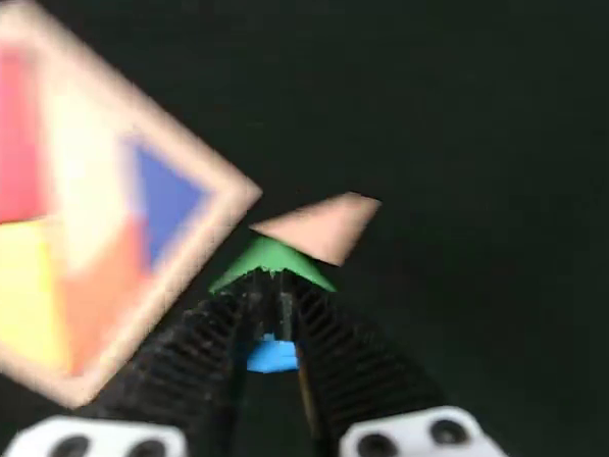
Camera-to-pixel [44, 180] range?
A. 1.997 m
B. 0.425 m
C. 0.921 m
D. 0.196 m
D
How far from the camera would you say pixel [73, 383] is?
A. 0.211 m
B. 0.377 m
A
Pixel [73, 383] is how far from pixel [122, 189]?
A. 0.176 m
B. 0.046 m
C. 0.024 m
D. 0.090 m
D
Could you estimate how far pixel [146, 264] is from the camera?
A. 0.327 m
B. 0.206 m
C. 0.130 m
B
what depth is pixel [339, 109] at
A. 0.351 m
B. 0.203 m
C. 0.606 m
B
Pixel [364, 49] closer than 0.1 m to the lens?
A. No
B. Yes
A
How far is pixel [585, 41] from me, looking through this camera?
A. 0.408 m
B. 0.208 m
B
What depth would a depth sensor at the camera report for pixel [122, 189]?
A. 0.200 m
B. 0.125 m
A
